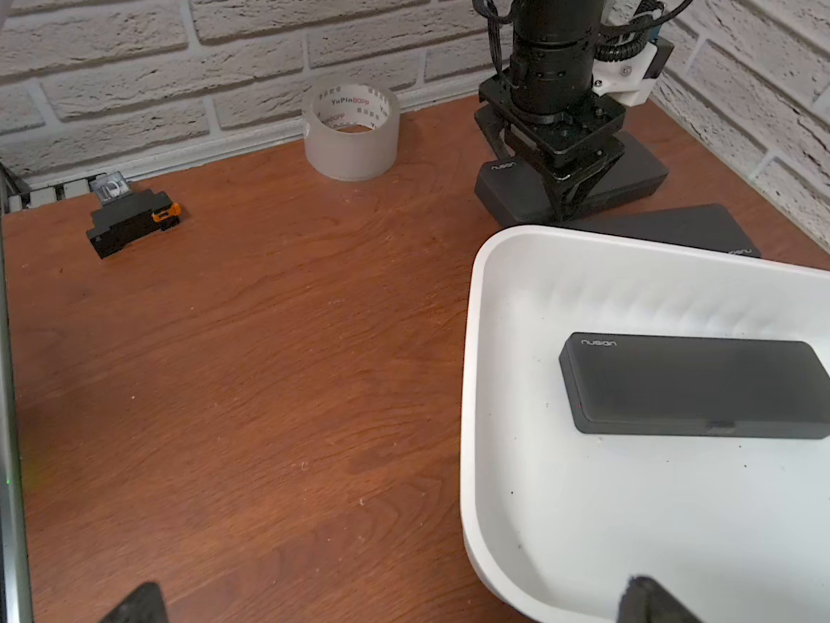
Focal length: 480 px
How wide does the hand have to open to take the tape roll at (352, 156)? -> Just about 0.089 m.
